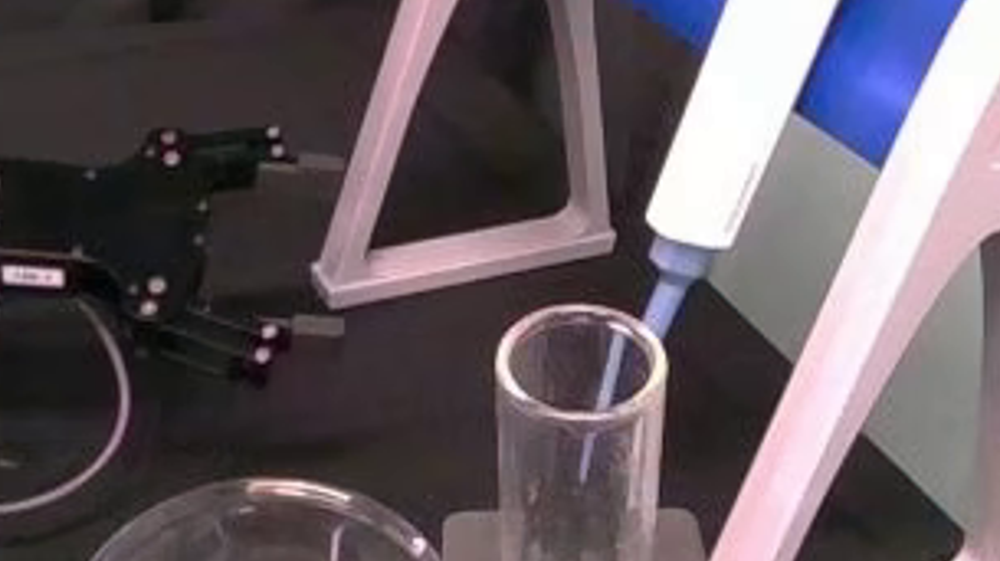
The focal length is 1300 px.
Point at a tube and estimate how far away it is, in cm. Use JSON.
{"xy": [575, 457], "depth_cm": 12.7}
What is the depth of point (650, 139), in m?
1.08
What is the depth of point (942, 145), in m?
0.34
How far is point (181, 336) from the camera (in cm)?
45.0
